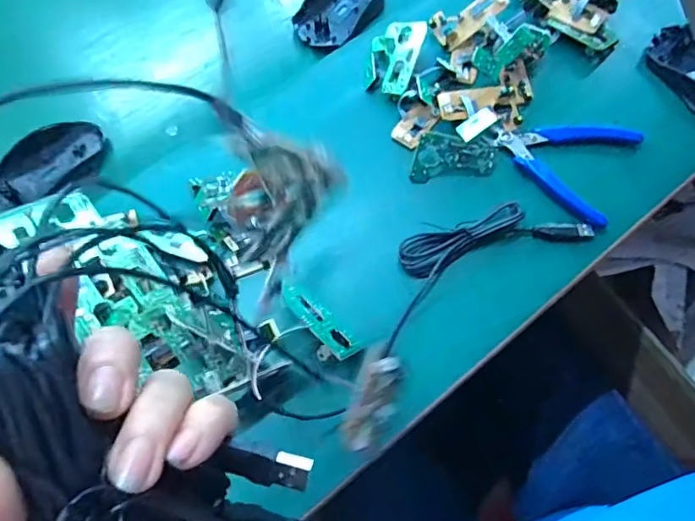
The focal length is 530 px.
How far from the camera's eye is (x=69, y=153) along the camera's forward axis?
468 mm

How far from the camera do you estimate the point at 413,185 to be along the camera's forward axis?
17.50 inches

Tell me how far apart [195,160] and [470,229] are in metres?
0.242

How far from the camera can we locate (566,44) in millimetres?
510

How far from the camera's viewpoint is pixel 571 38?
1.607 feet

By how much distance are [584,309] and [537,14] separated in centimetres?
35.0

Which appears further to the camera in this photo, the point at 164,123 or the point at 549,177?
the point at 164,123

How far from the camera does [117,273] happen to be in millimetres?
374

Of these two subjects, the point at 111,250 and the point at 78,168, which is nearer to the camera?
the point at 111,250

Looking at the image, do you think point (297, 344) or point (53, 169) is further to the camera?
point (53, 169)

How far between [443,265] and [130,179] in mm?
275

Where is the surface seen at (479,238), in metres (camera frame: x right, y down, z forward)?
(0.105, -0.018, 0.416)

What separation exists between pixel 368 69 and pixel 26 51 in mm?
442

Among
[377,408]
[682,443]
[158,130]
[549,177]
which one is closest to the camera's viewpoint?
[377,408]

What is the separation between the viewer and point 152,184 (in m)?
0.449

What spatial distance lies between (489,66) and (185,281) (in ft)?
1.013

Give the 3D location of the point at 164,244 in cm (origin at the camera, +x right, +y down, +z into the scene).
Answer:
(-14.1, -1.2, 40.5)

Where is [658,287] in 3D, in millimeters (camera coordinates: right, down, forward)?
(413, 35, 700)

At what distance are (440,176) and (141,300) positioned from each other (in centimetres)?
25.9

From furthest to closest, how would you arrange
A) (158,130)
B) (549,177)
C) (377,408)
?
(158,130) → (549,177) → (377,408)

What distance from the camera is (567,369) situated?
0.634m

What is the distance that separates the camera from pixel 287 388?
0.375m

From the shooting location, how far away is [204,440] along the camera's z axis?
164 mm
